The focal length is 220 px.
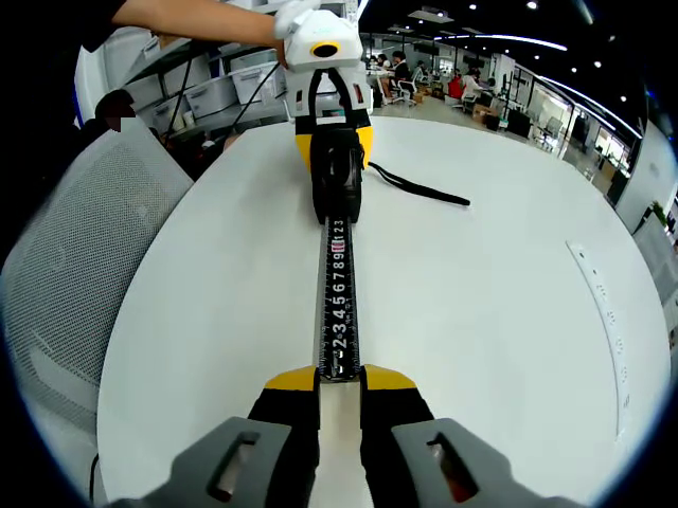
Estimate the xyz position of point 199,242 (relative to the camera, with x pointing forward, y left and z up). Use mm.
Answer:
(210, 157, 21)

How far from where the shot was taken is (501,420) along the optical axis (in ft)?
0.310

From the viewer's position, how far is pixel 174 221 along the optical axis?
24.3 centimetres

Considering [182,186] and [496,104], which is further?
[496,104]

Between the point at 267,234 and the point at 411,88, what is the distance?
4633mm

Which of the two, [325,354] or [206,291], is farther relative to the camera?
[206,291]

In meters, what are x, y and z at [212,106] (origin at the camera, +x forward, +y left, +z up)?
(0.939, 0.789, 0.945)

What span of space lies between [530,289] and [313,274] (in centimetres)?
20.4

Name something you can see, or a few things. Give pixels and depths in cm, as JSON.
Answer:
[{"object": "numbered blade", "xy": [337, 307], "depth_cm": 14.6}, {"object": "case", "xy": [337, 176], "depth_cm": 18.5}]

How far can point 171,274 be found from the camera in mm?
184

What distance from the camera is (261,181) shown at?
28.1cm

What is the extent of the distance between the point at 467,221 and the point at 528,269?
0.282 ft

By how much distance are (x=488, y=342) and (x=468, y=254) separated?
86mm

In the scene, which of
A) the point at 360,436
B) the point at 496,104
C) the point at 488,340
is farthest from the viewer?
the point at 496,104

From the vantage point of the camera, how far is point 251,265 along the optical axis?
18.8cm

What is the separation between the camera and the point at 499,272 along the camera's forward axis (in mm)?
172

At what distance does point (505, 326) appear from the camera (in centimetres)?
13.9

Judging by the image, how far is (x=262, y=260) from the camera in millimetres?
190
